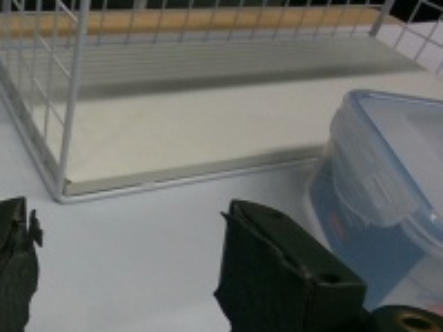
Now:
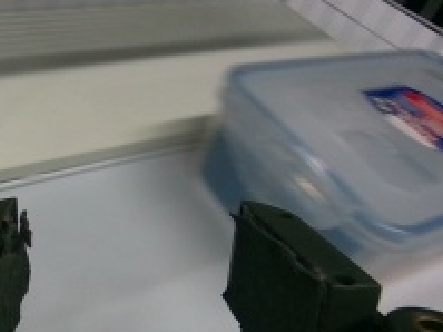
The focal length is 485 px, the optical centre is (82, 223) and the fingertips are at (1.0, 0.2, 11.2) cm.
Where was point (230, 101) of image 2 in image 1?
[329, 121]
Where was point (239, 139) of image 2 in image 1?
[340, 151]
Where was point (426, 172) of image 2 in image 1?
out of view
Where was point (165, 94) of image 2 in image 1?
[267, 116]
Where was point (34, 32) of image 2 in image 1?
[142, 61]
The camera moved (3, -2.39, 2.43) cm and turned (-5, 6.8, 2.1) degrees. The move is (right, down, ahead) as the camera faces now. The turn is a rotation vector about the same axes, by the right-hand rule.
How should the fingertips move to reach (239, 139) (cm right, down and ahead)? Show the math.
In image 1: (340, 151)
Lens distortion: small
Corrected for the turn = (340, 151) rotated by (5, -6.8, -2.1) degrees = (270, 104)
Disparity in y = 104 - 139 = -35 px
Pixels from centre = 104 - 223 = -119 px
Depth = (focal length * move down - pixels from centre * move ahead) / disparity = (485 * (-2.39) - (-119) * 2.43) / (-35) = (-1159.15 - (-289.17)) / (-35) = -869.98 / (-35) = 24.9 cm
Right of the camera = (x - centre x) * depth / focal length = (239 - 82) * 24.9 / 485 = 8.1 cm
Down from the camera = (y - centre y) * depth / focal length = (139 - 223) * 24.9 / 485 = -4.3 cm
From the fingertips = (right, down, depth) - fingertips = (8.1, -4.3, 24.9) - (1.0, 0.2, 11.2) = (7.1, -4.5, 13.7) cm
Between the fingers? no
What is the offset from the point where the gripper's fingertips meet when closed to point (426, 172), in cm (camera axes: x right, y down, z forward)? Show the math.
In image 1: out of view, so can't triangulate
Depth: about 22.1 cm
Right of the camera = (x - centre x) * depth / focal length = (426 - 82) * 22.1 / 485 = 15.7 cm
Down from the camera = (y - centre y) * depth / focal length = (172 - 223) * 22.1 / 485 = -2.3 cm
From the fingertips = (right, down, depth) - fingertips = (15.7, -2.3, 22.1) - (1.0, 0.2, 11.2) = (14.7, -2.5, 10.9) cm
Between the fingers? no
